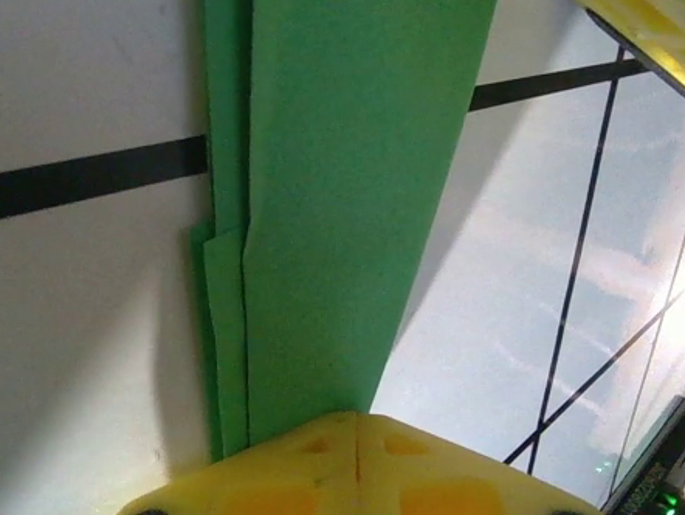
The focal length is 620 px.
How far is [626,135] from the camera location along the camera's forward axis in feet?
0.485

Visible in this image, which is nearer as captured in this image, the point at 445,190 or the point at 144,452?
the point at 144,452

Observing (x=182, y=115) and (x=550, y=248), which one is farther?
(x=550, y=248)

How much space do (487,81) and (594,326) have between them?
110 mm

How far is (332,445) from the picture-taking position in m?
0.080

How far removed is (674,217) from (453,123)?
152mm

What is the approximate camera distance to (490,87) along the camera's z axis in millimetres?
96

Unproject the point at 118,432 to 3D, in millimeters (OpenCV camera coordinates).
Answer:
(-25, 19, 68)

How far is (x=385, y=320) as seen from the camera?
94 mm

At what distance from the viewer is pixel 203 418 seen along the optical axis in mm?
77

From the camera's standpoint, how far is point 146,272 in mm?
63

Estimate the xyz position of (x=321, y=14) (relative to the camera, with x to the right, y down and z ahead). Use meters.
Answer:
(-0.002, -0.026, 0.065)

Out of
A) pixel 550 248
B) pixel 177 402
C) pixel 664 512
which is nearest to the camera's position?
pixel 177 402

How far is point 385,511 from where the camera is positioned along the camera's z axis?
0.066 metres

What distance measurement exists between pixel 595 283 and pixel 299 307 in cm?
11.6

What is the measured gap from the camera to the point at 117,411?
0.219 ft

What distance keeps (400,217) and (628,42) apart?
4.8 centimetres

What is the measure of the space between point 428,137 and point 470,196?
0.85 inches

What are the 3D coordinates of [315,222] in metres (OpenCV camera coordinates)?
(-0.003, -0.004, 0.076)

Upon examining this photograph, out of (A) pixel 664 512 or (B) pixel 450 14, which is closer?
(B) pixel 450 14

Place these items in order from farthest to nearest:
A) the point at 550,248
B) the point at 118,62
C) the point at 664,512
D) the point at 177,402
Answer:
the point at 664,512 → the point at 550,248 → the point at 177,402 → the point at 118,62

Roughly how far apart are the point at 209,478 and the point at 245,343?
0.052 feet

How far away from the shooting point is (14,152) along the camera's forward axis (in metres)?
0.049
